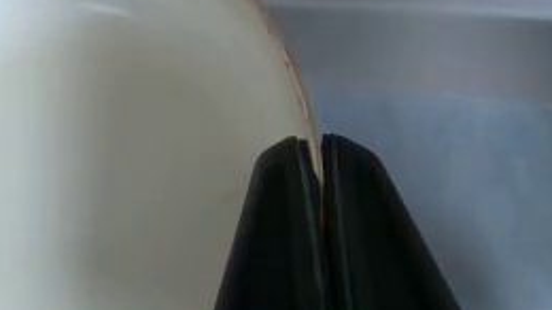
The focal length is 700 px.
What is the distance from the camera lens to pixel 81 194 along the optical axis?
0.170 m

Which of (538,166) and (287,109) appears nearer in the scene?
(287,109)

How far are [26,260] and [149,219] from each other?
0.108ft

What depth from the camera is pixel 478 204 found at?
0.812 metres

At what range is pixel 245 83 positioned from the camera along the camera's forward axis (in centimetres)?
15.6

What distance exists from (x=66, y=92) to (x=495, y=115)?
708 mm

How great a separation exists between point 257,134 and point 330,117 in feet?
2.370

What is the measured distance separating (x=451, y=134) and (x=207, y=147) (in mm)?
702

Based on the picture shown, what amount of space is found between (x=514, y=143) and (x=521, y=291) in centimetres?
16.8

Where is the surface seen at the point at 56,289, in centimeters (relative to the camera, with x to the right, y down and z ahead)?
(-5.3, 3.2, 16.7)

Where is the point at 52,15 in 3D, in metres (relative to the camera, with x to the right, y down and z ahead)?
(-0.055, -0.034, 0.172)

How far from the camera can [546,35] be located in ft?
2.221

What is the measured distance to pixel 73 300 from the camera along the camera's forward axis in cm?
16.6

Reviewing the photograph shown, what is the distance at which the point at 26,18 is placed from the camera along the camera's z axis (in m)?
0.173

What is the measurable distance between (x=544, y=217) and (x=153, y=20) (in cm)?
71.2

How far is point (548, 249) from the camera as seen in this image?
30.90 inches

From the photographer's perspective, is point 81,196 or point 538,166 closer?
point 81,196

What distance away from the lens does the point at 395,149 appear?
2.752ft

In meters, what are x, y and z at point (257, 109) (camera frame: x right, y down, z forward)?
(-0.004, -0.010, 0.154)

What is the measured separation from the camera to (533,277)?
2.583 feet

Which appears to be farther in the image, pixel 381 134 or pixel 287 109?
pixel 381 134
